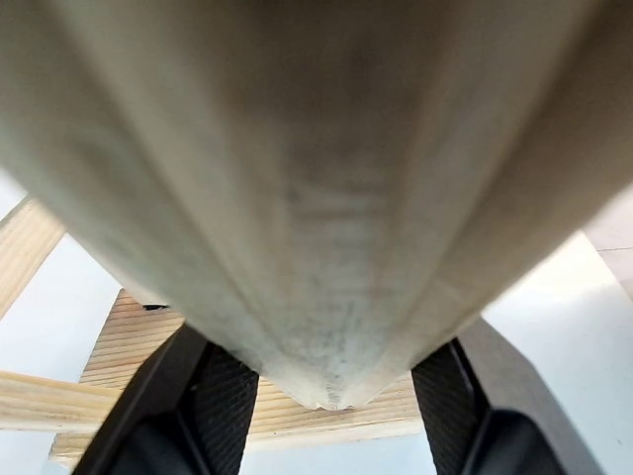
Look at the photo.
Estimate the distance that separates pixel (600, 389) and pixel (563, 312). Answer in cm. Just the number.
5.8
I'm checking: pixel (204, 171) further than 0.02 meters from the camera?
Yes
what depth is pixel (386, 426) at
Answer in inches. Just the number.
6.7
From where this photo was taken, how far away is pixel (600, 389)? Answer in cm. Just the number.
19.6
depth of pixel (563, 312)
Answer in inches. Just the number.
9.2
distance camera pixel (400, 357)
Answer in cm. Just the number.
6.8
